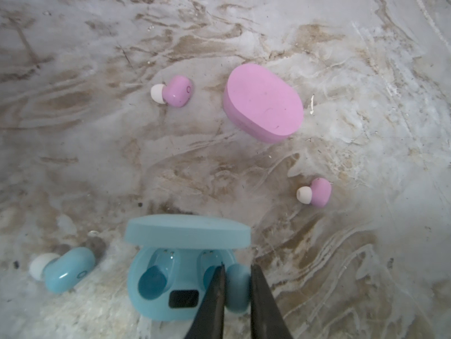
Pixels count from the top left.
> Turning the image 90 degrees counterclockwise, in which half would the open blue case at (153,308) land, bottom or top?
bottom
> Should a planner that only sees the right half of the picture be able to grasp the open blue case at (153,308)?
no
